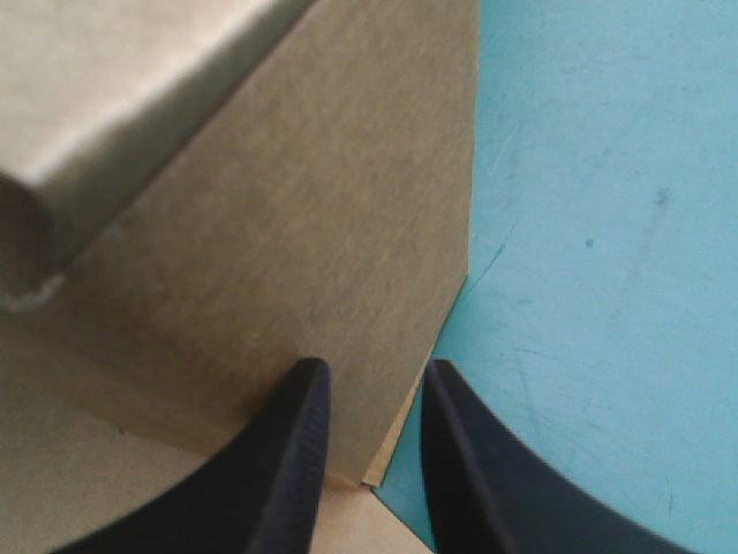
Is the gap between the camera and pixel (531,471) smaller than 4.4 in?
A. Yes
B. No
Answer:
A
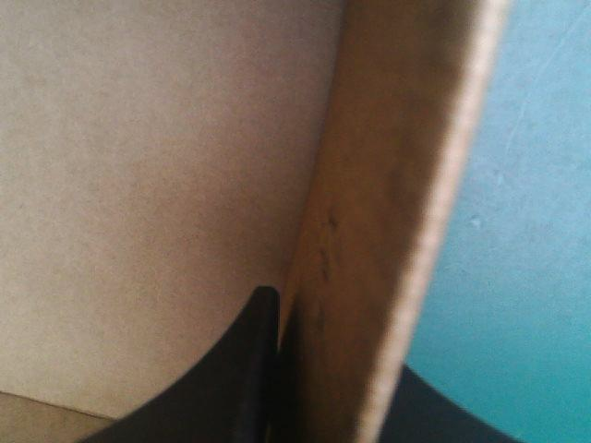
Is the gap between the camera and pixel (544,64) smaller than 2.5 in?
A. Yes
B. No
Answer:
B
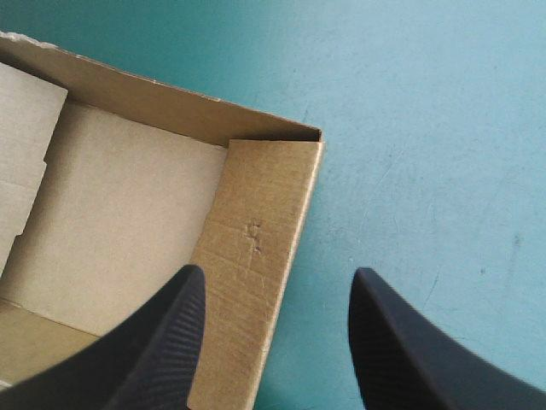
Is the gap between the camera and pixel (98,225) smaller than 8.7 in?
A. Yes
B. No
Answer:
B
